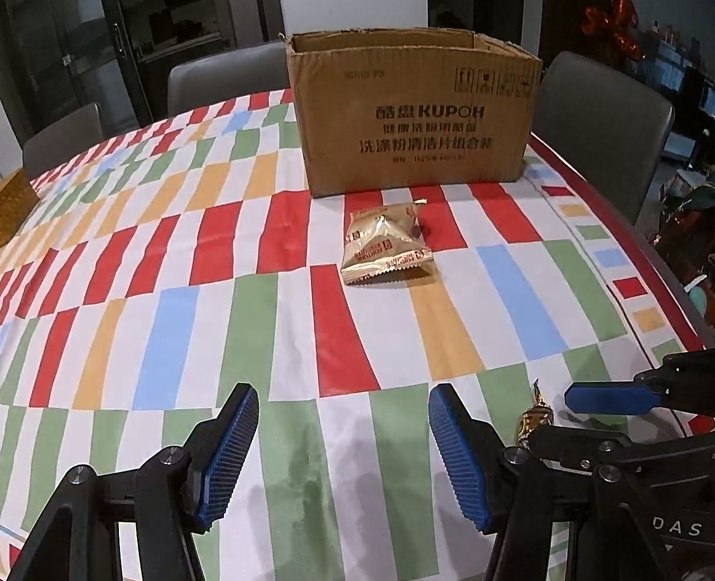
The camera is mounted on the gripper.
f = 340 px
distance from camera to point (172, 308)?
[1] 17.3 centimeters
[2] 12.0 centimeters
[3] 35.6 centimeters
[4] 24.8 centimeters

4

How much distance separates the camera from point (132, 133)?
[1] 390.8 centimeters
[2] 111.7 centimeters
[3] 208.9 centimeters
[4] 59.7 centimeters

4

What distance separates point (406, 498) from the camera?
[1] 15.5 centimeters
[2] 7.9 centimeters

1

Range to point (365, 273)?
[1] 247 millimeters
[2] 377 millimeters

1

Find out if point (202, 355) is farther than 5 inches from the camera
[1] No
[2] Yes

2

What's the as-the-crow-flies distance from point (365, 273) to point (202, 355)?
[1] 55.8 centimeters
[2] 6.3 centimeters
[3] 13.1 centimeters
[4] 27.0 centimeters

3

